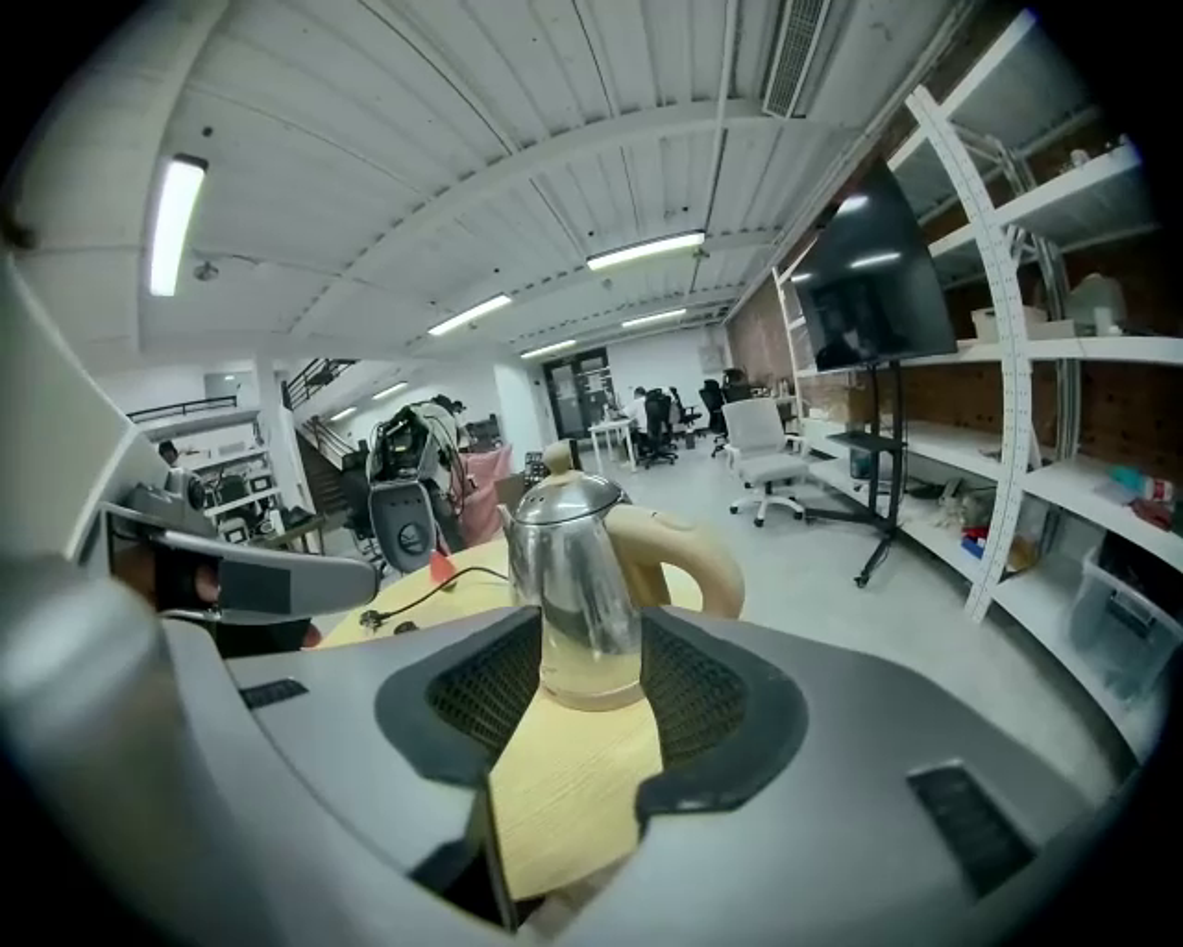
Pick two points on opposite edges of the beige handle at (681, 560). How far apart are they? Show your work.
Real size ≈ 8.3 cm
Edges: (615, 552), (740, 569)
Size in pixels = √((740 − 615)² + (569 − 552)²) = 126 px
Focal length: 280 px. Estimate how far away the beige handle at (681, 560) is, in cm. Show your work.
Depth = focal length × real size ÷ size in pixels = 280 × 8.3 ÷ 126 = 18.4 cm
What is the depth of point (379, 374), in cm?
440.5
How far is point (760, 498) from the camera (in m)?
1.903
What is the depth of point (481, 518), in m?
1.744
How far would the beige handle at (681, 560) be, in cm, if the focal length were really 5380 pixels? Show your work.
Depth = focal length × real size ÷ size in pixels = 5380 × 8.3 ÷ 126 = 354.4 cm
